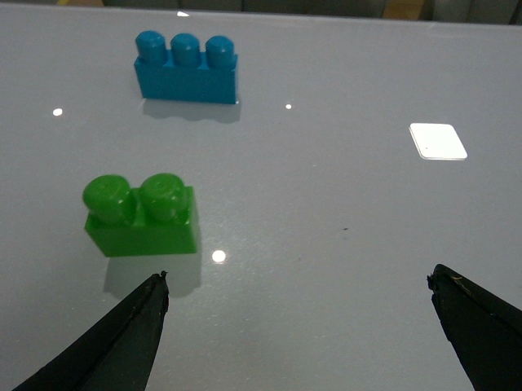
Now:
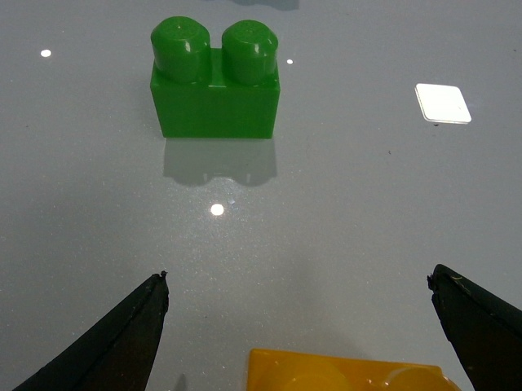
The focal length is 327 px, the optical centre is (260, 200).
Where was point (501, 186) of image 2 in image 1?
[400, 285]
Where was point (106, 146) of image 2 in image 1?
[59, 265]
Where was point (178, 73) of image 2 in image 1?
[105, 219]
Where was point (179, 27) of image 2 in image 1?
[104, 186]
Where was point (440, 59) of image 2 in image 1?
[359, 160]
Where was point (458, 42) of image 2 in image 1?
[378, 143]
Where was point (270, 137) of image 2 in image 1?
[196, 251]
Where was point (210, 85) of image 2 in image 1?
[133, 225]
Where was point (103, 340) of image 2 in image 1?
on the gripper
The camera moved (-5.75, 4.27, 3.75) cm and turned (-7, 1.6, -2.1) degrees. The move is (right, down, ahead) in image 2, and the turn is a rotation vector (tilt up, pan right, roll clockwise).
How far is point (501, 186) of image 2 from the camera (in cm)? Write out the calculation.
Same point in image 1: (400, 285)
Lens distortion: small
With the camera's turn undone = (400, 285) rotated by (7, -1.6, 2.1) degrees = (384, 247)
Disparity in x = 384 - 501 = -117 px
Pixels from centre = 384 - 260 = 124 px
Depth = (focal length * move right - pixels from centre * move ahead) / disparity = (327 * (-5.75) - 124 * 3.75) / (-117) = (-1880.25 - 465) / (-117) = -2345.25 / (-117) = 20.0 cm
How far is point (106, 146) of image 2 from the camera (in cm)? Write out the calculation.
Same point in image 1: (59, 265)
Lens distortion: small
With the camera's turn undone = (59, 265) rotated by (7, -1.6, 2.1) degrees = (48, 218)
Disparity in y = 218 - 146 = 72 px
Pixels from centre = 218 - 200 = 18 px
Depth = (focal length * move down - pixels from centre * move ahead) / disparity = (327 * 4.27 - 18 * 3.75) / 72 = (1396.29 - 67.5) / 72 = 1328.79 / 72 = 18.5 cm
